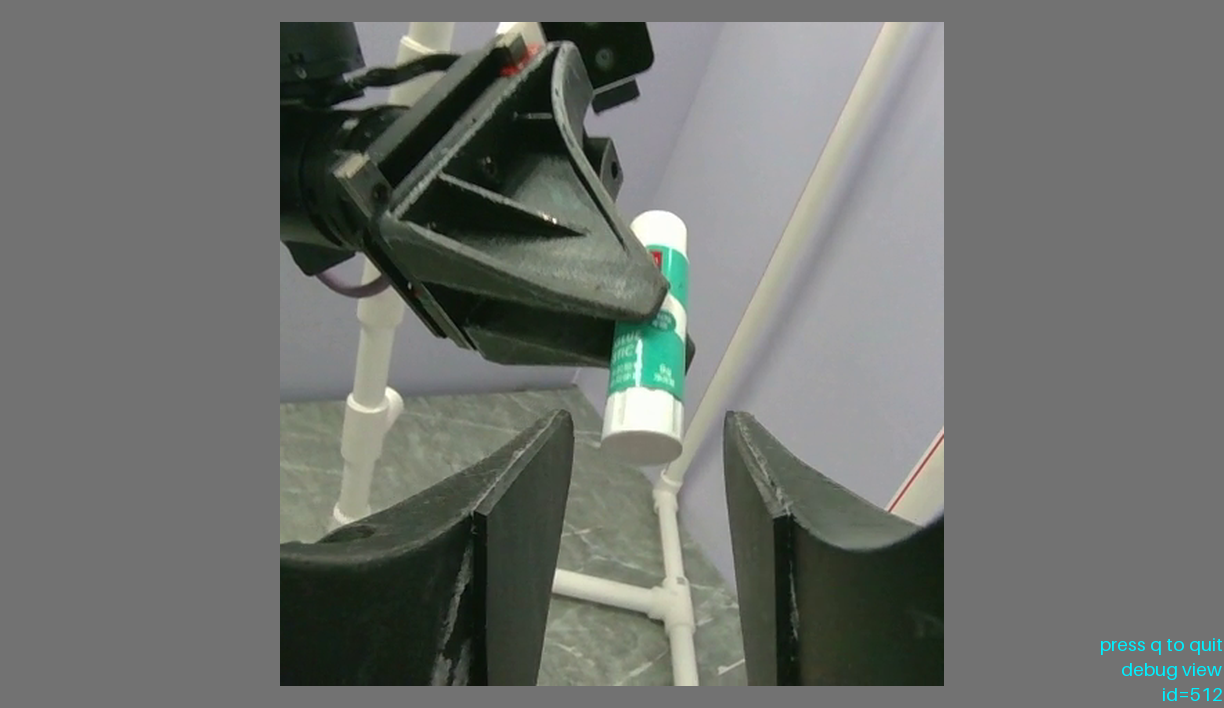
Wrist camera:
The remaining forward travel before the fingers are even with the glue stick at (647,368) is 0.010 m.
